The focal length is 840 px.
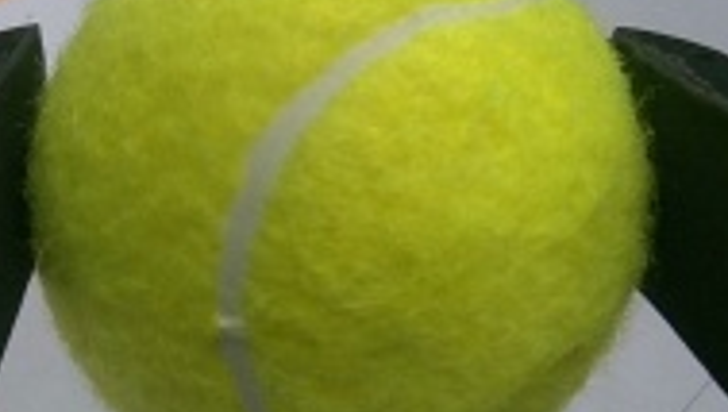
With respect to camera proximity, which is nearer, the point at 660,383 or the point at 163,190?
the point at 163,190

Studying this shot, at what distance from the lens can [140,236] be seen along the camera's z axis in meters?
0.08

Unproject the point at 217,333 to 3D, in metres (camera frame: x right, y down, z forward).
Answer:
(-0.014, 0.012, 0.080)

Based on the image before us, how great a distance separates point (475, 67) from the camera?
3.16 inches

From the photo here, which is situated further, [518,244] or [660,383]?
[660,383]

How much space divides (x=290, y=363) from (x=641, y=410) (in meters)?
0.24

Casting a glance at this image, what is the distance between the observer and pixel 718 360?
95 millimetres

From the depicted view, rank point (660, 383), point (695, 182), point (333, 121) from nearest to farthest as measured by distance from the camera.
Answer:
1. point (333, 121)
2. point (695, 182)
3. point (660, 383)

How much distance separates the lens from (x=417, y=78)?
0.254ft

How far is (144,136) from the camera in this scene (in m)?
0.08

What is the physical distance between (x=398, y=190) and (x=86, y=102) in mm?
34

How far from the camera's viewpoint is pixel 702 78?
3.87 inches

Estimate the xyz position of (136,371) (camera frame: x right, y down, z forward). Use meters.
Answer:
(-0.024, 0.017, 0.086)

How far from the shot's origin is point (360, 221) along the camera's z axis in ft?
0.25

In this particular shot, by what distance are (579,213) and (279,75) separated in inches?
1.29

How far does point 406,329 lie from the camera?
0.08 m

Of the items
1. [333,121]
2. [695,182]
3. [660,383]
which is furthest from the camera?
[660,383]

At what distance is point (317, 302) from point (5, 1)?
32.5 cm

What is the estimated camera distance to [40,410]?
237mm

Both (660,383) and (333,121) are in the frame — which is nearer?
(333,121)

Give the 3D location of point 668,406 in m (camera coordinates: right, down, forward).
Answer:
(0.100, 0.066, 0.295)

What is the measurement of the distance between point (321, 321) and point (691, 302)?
0.05 meters
